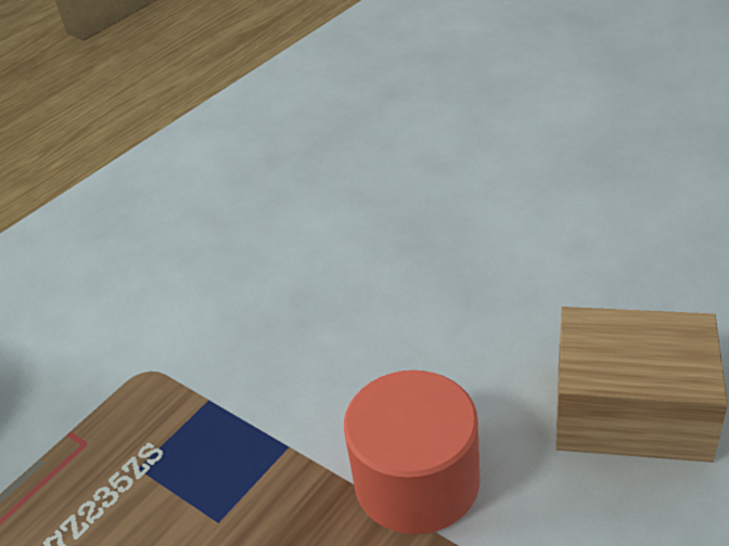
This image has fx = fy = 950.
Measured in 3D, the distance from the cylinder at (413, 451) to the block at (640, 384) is 89 millimetres.
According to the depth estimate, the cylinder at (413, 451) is 337 millimetres from the camera.
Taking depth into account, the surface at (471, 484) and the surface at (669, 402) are 78 millimetres apart.
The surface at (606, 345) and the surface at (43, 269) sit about 293 millimetres from each other.
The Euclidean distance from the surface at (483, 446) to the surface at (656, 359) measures 76 millimetres.
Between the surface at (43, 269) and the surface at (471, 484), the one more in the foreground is the surface at (471, 484).
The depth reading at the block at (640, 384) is 354 millimetres.
